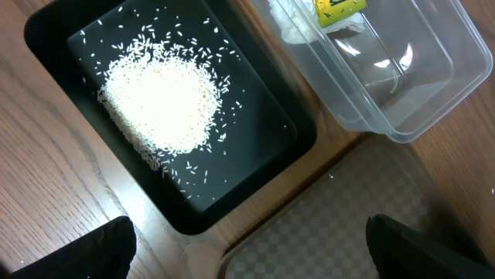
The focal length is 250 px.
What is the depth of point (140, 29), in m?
0.29
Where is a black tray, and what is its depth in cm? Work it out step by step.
Location: (272, 132)
Edge pixels: (102, 137), (242, 24)
Apparent size = sqrt((242 - 102)^2 + (137 - 24)^2) = 180 px
Real size ≈ 20.4 cm
Depth = focal length * real size / apparent size = 250 * 20.4 / 180 = 28.3 cm
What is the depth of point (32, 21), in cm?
25.4
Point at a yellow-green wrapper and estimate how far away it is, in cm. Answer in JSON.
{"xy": [327, 12], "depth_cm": 27.4}
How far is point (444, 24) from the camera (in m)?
0.26
